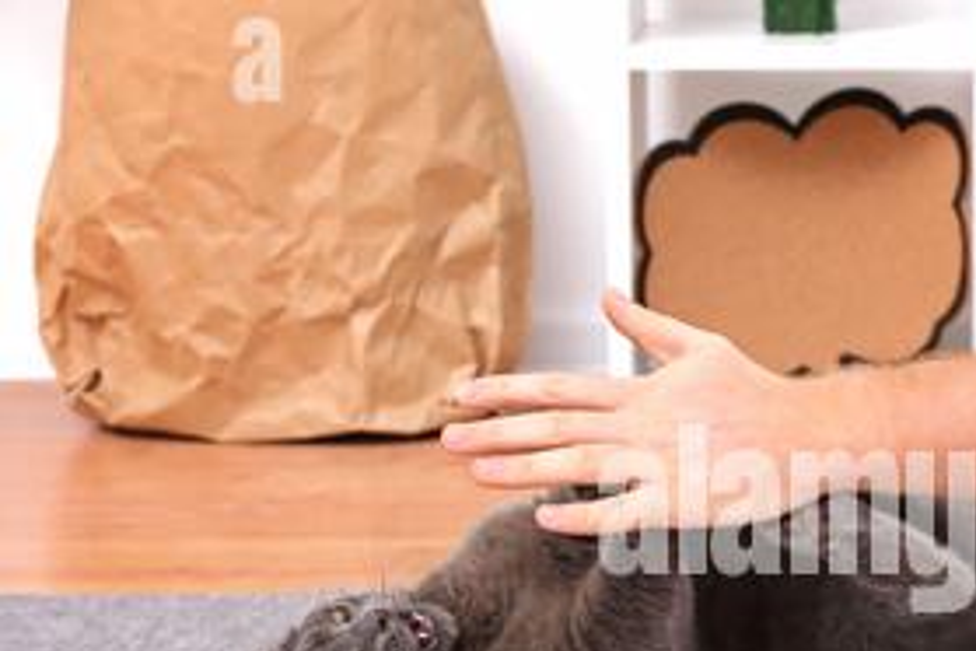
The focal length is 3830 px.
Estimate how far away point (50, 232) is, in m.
2.908
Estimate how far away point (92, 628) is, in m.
2.289
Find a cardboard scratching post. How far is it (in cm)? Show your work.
Pixel: (809, 232)
Edge pixels: (641, 236), (963, 229)
Apparent size = sqrt((963 - 641)^2 + (236 - 229)^2) = 322 px
Physical size: about 25.2 cm
Distance = focal length * physical size / apparent size = 3830 * 25.2 / 322 = 299.7 cm
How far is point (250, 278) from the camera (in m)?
2.843
